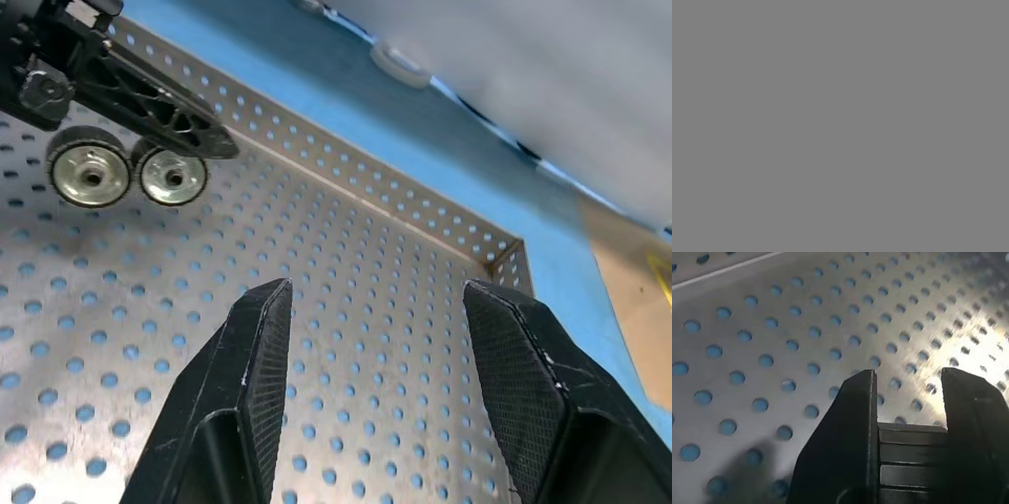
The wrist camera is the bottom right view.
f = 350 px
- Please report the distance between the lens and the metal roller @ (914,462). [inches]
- 3.3 in
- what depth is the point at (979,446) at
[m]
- 0.067 m
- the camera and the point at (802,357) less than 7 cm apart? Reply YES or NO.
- NO
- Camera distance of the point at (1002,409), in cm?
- 7.4 cm
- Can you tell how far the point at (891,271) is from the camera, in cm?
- 20.8 cm
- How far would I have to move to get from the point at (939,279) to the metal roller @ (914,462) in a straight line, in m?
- 0.171 m
